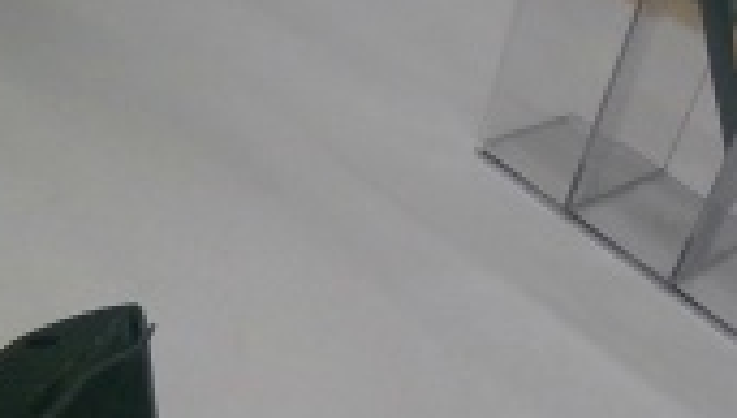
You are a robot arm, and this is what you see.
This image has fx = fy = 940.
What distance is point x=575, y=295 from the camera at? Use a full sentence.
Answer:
Point x=575, y=295 has a depth from the camera of 25.9 cm.
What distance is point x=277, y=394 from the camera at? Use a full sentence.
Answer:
Point x=277, y=394 has a depth from the camera of 21.0 cm.
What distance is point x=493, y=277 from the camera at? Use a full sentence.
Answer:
Point x=493, y=277 has a depth from the camera of 25.9 cm.
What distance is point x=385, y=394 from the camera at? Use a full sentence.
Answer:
Point x=385, y=394 has a depth from the camera of 21.5 cm.
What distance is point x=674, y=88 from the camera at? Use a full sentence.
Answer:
Point x=674, y=88 has a depth from the camera of 24.8 cm.
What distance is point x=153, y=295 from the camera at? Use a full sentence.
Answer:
Point x=153, y=295 has a depth from the camera of 22.9 cm.
